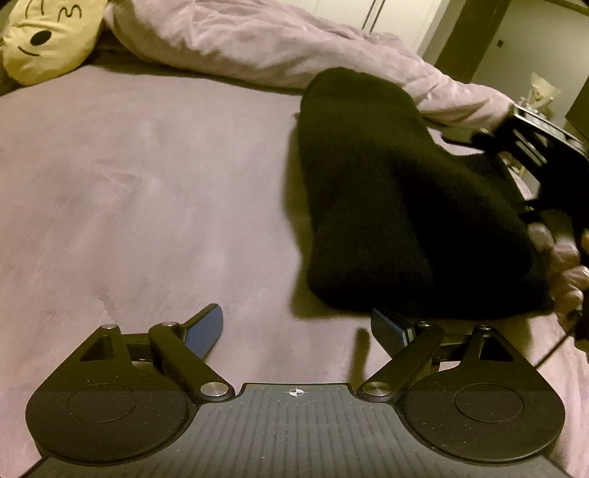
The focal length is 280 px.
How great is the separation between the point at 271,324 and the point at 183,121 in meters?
0.262

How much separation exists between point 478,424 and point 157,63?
0.611 m

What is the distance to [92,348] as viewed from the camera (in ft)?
0.233

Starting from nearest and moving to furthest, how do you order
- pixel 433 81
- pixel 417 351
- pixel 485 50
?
pixel 417 351 → pixel 433 81 → pixel 485 50

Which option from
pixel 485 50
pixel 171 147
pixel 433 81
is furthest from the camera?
pixel 485 50

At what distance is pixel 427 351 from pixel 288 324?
0.319 ft

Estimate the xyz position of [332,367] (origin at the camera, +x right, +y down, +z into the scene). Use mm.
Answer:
(22, 73, 150)

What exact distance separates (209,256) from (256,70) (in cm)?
37.9

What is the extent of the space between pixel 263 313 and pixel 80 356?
112 millimetres

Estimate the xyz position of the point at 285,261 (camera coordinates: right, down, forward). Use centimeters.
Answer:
(-0.7, 1.3, 19.5)

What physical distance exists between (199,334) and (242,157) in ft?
0.671

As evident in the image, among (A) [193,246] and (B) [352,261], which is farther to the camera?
(A) [193,246]

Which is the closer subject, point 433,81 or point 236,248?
point 236,248

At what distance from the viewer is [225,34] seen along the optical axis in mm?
371

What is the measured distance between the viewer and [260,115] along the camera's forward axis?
13.71 inches

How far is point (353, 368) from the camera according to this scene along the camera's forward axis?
0.151 metres

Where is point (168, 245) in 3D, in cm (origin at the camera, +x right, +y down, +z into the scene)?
(-8.7, 0.2, 17.5)

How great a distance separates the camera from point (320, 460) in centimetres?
4.0

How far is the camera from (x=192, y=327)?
10.5cm

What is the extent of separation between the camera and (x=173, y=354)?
0.076 m

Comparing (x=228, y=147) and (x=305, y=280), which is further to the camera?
(x=228, y=147)

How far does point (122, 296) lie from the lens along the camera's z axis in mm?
141

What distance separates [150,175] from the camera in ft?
0.706
